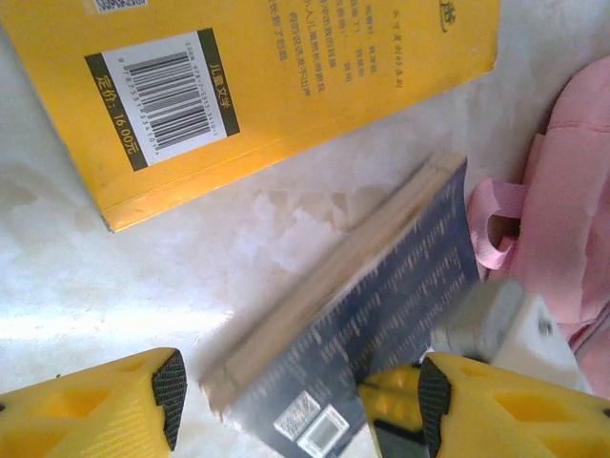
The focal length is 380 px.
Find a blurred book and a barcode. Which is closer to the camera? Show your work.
Blurred book: pixel (381, 305), depth ≈ 22.1 cm
Barcode: pixel (162, 95), depth ≈ 11.5 cm
Compare the depths: 11.5 < 22.1
Answer: barcode
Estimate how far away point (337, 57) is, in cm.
14.7
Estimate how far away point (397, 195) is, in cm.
21.4
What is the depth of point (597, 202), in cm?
23.4
